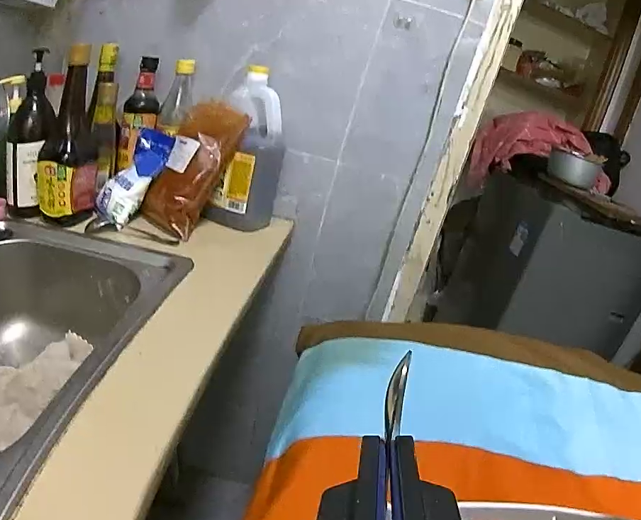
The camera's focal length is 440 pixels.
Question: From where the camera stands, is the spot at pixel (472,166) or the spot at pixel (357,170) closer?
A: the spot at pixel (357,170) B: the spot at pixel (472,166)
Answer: A

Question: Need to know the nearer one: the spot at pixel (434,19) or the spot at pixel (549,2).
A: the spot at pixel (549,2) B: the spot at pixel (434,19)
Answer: B

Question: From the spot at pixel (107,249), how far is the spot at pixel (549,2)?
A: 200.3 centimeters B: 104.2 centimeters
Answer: A

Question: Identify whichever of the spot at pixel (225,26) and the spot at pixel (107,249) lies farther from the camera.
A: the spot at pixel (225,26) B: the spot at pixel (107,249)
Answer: A

